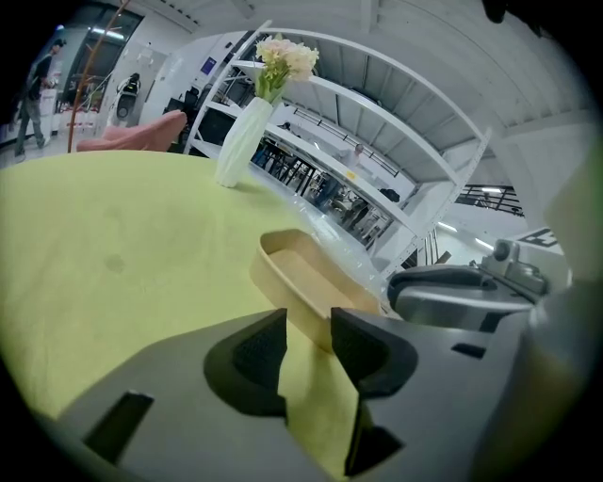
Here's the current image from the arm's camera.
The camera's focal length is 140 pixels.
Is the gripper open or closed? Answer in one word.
Open
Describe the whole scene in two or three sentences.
A wide-angle camera looks past a gripper with dark fingertips at a table with a yellow-green top, where a shallow beige tray and a white vase of pale flowers stand. Behind the table are a pink chair and a tall white metal shelving frame. A person in dark clothes is at the far left of what looks like a large indoor workspace.
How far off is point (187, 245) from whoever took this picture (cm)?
13.1
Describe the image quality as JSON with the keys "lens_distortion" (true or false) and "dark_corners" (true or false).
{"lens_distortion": true, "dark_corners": true}
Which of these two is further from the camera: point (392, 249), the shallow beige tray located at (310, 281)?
point (392, 249)
